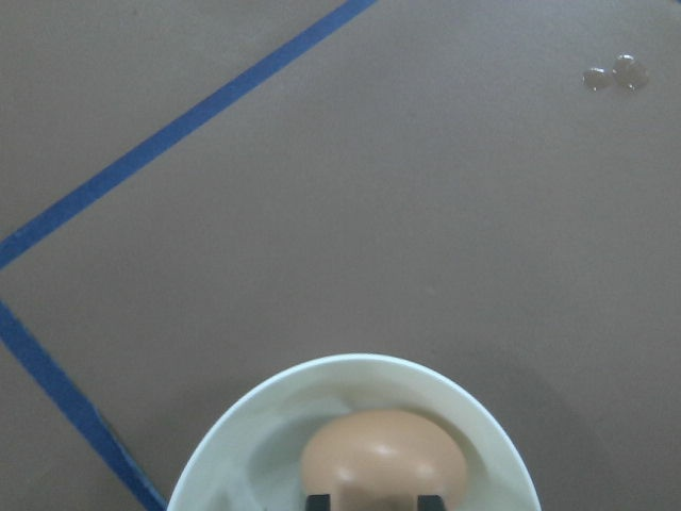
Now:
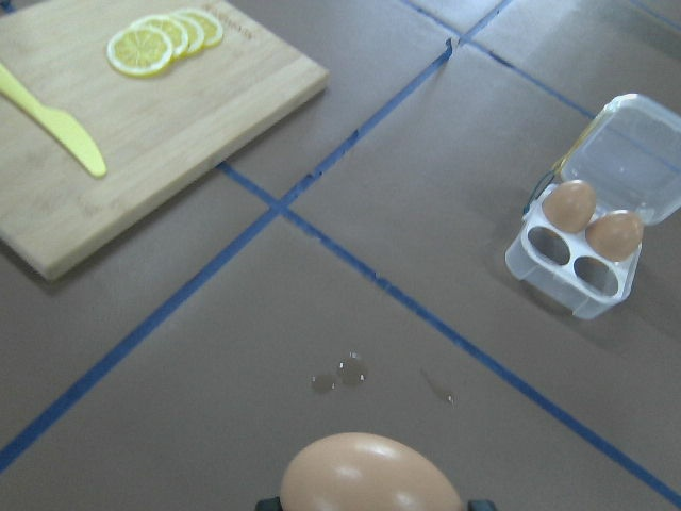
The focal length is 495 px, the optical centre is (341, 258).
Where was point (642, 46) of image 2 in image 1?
out of view
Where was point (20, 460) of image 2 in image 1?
[269, 77]
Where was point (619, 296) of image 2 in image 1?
out of view
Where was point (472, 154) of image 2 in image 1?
out of view
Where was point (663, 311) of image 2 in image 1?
out of view
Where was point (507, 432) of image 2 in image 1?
out of view
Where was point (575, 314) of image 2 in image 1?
out of view
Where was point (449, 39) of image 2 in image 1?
out of view
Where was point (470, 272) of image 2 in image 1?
out of view
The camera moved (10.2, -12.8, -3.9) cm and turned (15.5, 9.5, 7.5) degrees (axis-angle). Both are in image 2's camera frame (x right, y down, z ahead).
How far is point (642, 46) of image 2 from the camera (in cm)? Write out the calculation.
In image 1: out of view, so can't triangulate
Depth by eye: about 78.1 cm
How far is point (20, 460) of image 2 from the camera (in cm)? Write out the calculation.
In image 1: (269, 77)
Lens distortion: small
Corrected for the turn = (269, 77) rotated by (-15.5, -9.5, -7.5) degrees = (174, 230)
Parallax in y = 230 - 460 = -230 px
Pixels from centre = 230 - 258 = -28 px
Depth = (focal length * move down - pixels from centre * move ahead) / parallax = (495 * (-12.8) - (-28) * (-3.9)) / (-230) = (-6336 - 109.2) / (-230) = -6445.2 / (-230) = 28.0 cm
